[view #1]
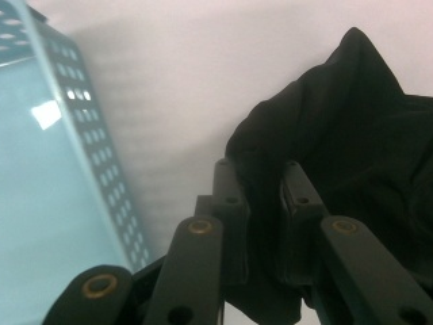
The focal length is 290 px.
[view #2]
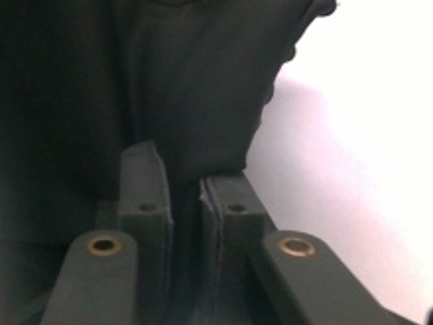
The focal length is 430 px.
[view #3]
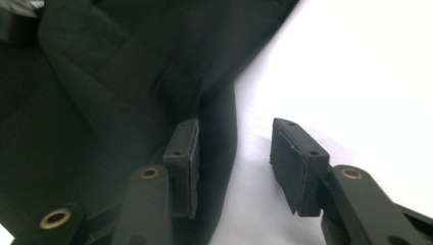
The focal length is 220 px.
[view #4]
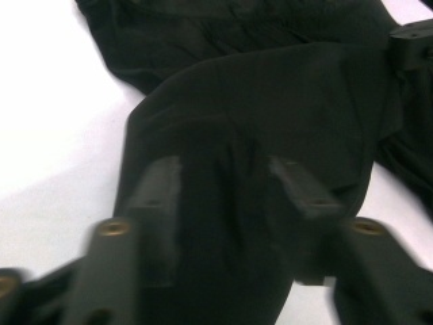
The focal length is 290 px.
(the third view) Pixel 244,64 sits 12.6 centimeters from the camera.
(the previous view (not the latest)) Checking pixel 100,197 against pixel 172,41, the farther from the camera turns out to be pixel 172,41.
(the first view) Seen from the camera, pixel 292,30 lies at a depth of 24.0 centimeters.
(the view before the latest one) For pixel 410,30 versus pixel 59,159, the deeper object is pixel 410,30.
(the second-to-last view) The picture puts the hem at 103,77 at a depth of 13.0 centimeters.
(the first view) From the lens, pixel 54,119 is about 23.9 centimeters away.
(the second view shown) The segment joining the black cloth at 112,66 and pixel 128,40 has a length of 1.1 centimeters.
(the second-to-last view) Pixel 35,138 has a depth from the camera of 12.5 centimeters.
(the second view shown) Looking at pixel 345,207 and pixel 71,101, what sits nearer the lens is pixel 71,101.
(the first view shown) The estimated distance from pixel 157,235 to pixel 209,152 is 9.0 centimeters.
